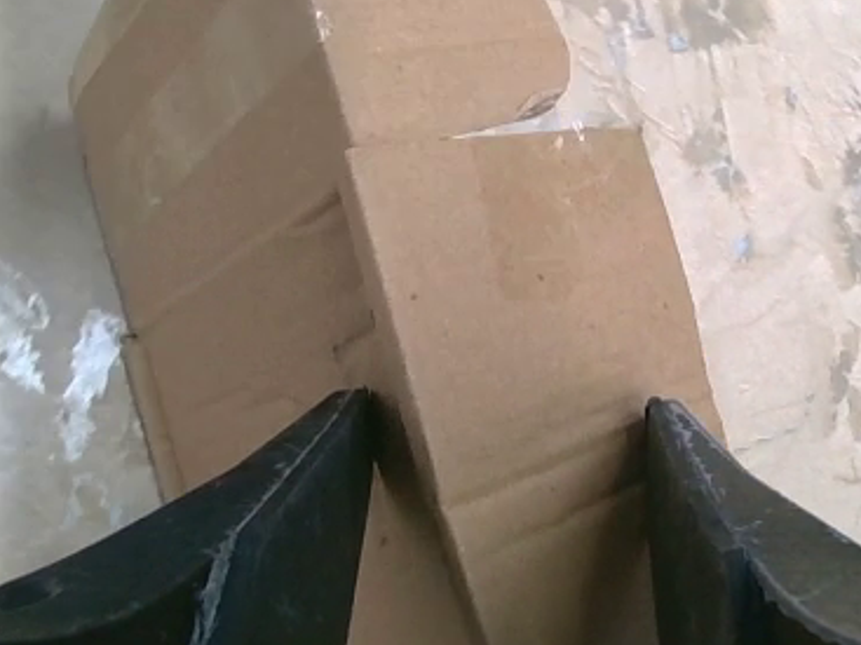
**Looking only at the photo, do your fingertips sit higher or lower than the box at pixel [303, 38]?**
Lower.

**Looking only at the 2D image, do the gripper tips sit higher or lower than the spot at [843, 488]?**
Higher.

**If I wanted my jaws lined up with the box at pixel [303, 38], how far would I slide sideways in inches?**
1 in to the left.

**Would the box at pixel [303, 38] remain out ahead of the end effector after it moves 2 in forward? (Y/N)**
N.

